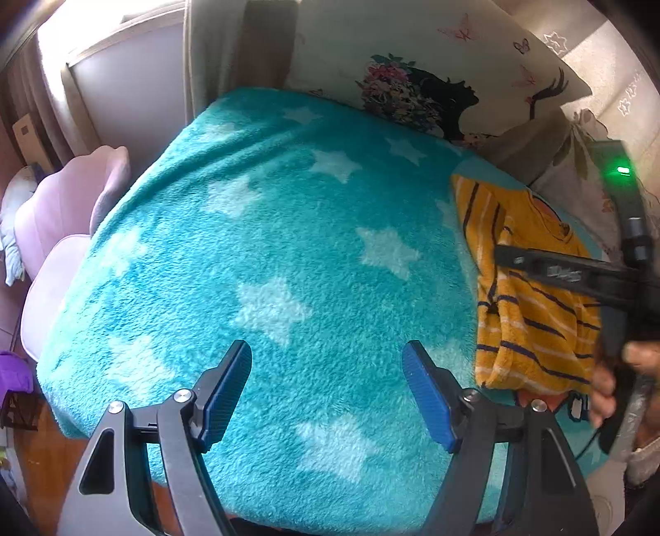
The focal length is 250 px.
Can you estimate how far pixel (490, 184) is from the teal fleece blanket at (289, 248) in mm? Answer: 293
